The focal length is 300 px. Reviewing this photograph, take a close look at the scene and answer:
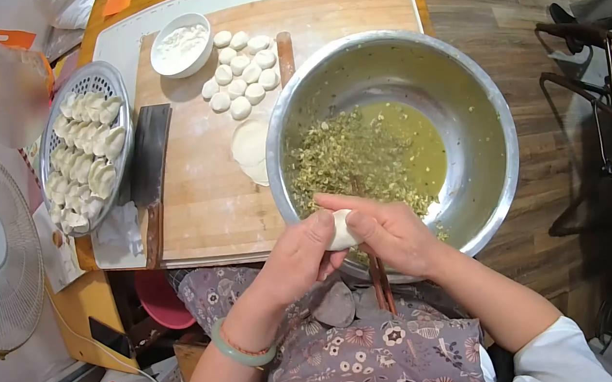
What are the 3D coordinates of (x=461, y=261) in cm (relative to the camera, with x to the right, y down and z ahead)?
(15.2, 7.2, 26.3)

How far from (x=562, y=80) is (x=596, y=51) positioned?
0.898m

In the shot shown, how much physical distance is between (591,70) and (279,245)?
6.578ft

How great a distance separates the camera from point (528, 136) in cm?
95.7

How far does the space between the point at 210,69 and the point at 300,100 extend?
231 millimetres

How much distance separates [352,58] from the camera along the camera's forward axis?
0.400 metres

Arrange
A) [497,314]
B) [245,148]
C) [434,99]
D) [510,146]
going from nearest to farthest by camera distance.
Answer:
[497,314] < [510,146] < [434,99] < [245,148]

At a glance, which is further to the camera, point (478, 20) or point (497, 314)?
point (478, 20)

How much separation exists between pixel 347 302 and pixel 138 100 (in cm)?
56.0

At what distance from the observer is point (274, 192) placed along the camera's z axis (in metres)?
0.381

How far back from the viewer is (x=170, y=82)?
20.87 inches

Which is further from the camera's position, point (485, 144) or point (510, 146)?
point (485, 144)

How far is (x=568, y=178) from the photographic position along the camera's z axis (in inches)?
36.44

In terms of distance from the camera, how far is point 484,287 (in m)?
0.248

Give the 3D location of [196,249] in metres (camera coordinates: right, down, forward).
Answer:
(-0.201, 0.104, 0.508)

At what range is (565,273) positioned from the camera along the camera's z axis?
0.897 metres

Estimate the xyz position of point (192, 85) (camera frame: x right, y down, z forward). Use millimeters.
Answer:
(-225, -194, 519)

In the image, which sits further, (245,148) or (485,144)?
(245,148)

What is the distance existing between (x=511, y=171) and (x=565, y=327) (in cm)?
22.9

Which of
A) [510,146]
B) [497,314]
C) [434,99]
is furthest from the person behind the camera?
[434,99]

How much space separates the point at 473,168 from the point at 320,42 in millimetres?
348

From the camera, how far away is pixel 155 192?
52.0 cm

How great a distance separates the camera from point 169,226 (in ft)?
1.757
